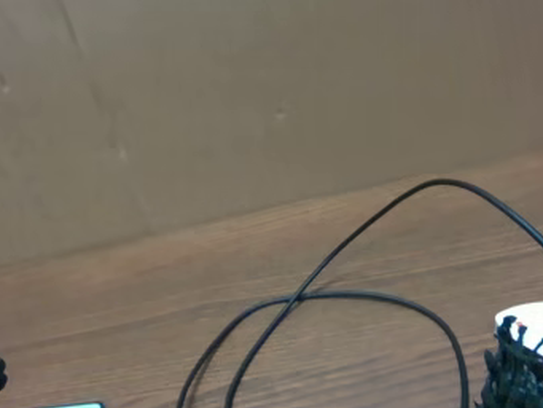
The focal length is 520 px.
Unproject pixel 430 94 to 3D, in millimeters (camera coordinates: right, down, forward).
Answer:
(175, -121, 576)

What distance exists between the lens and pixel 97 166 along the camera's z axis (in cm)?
61.2

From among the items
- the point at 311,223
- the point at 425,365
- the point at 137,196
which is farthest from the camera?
the point at 137,196

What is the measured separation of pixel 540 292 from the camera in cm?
43.2

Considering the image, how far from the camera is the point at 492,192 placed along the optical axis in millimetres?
561

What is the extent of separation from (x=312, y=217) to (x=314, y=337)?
0.182 metres

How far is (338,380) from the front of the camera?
0.405m

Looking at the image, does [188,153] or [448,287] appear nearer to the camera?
[448,287]

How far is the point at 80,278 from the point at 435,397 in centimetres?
41.8

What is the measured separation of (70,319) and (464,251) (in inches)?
15.97

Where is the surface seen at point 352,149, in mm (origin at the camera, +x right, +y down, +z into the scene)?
(94, -64, 607)

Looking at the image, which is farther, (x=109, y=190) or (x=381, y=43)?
(x=109, y=190)

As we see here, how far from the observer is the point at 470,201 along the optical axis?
1.827 feet

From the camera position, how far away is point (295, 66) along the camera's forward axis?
55.6cm

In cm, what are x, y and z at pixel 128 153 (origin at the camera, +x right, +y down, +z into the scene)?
(-17.1, -6.0, 60.5)

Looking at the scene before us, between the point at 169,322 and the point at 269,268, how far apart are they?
0.378 ft

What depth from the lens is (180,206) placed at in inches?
25.23

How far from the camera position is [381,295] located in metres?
0.466

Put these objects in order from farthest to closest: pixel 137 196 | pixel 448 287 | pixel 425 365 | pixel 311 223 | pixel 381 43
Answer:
pixel 137 196 > pixel 311 223 > pixel 381 43 > pixel 448 287 > pixel 425 365

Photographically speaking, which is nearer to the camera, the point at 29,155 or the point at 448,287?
the point at 448,287

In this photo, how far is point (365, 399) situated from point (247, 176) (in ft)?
1.015

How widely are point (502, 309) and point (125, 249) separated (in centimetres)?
42.7

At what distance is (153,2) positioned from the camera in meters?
0.520
